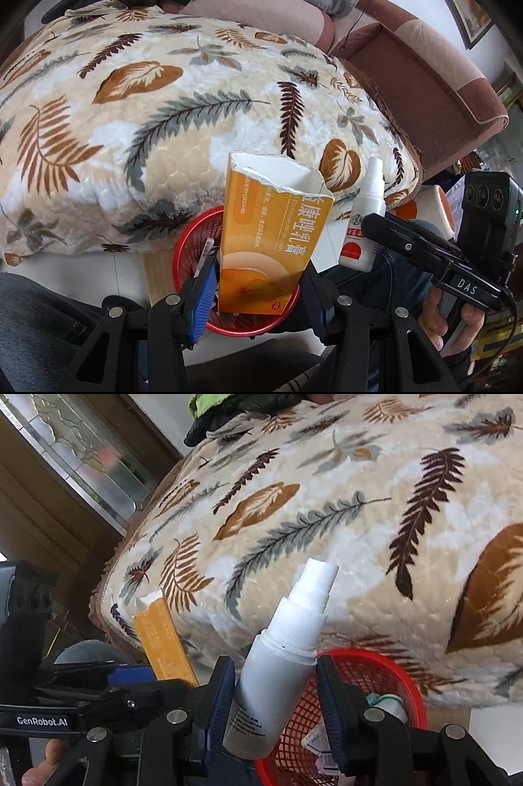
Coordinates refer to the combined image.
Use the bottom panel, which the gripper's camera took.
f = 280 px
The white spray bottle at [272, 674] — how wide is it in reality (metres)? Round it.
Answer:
It's about 0.03m across.
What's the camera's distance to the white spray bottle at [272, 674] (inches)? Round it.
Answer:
About 4in from the camera.
